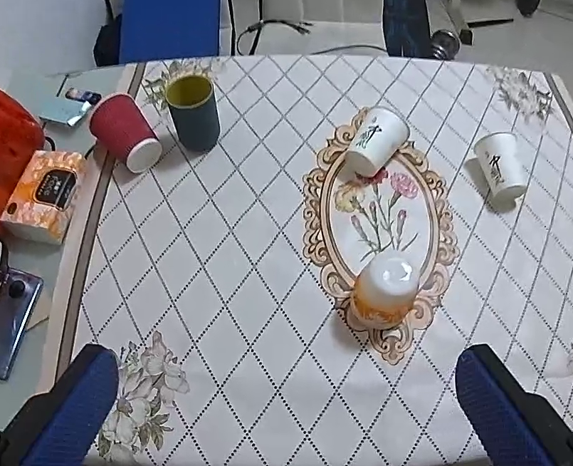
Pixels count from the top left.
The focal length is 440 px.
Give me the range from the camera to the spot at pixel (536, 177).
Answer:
Approximately 63.9 centimeters.
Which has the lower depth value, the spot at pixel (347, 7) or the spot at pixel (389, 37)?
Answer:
The spot at pixel (347, 7).
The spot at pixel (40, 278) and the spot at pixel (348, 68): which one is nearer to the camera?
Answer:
The spot at pixel (40, 278).
